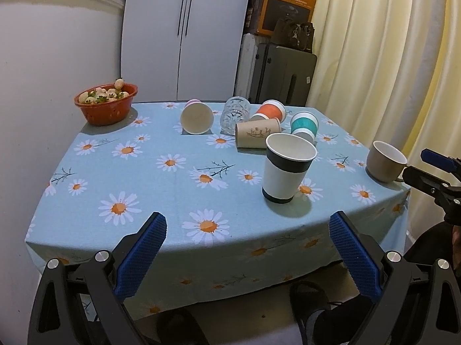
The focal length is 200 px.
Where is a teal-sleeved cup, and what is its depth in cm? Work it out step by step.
Pixel: (304, 123)
Edges: (291, 118), (317, 130)
Apparent size = sqrt((317 - 291)^2 + (130 - 118)^2) = 29 px
Actual size: about 7.0 cm
Distance from the camera = focal length * actual size / apparent size = 200 * 7.0 / 29 = 48.3 cm
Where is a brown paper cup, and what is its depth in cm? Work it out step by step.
Pixel: (250, 134)
Edges: (235, 135), (274, 133)
Apparent size = sqrt((274 - 235)^2 + (135 - 133)^2) = 39 px
Actual size: about 7.8 cm
Distance from the camera = focal length * actual size / apparent size = 200 * 7.8 / 39 = 40.0 cm
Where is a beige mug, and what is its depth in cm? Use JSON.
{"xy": [386, 162], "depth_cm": 37.3}
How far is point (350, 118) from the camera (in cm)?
116.4
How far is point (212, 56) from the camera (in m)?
1.55
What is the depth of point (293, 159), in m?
0.26
